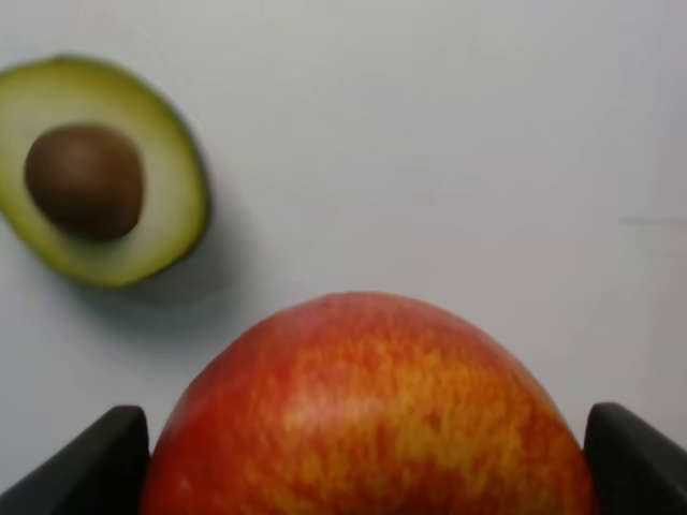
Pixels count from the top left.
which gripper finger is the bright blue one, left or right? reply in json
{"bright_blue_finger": null, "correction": "neither finger is blue, both are black"}
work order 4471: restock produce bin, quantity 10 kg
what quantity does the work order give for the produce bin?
10 kg
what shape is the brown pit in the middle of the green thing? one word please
round
Going by depth from the camera, is the apple @ column 371, row 408 the nearer one relative to the spot at column 516, row 300? True or false?
true
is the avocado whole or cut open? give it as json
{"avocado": "cut open"}
Need depth of the spot at column 645, row 446 from the camera. Use meters.
0.098 metres
